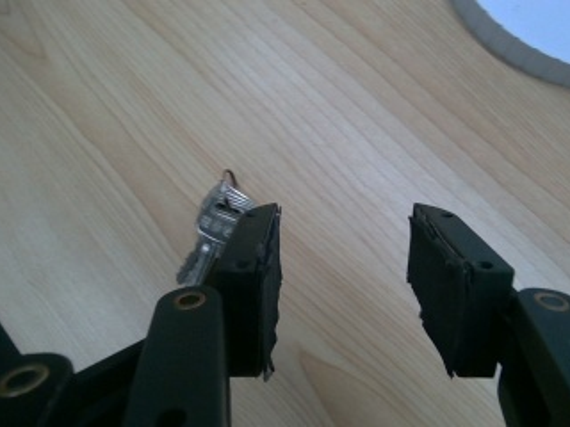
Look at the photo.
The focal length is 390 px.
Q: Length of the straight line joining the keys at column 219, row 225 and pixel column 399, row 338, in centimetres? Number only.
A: 9.8
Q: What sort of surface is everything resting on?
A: It's a light brown surface with a wood grain pattern.
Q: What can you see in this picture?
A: I can see some keys, two gripper jaws and part of a round white object with a grey edge.
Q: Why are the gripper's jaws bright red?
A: They're black, not red.
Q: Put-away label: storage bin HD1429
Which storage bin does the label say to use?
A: Bin HD1429
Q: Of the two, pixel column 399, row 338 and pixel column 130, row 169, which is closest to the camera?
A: pixel column 399, row 338
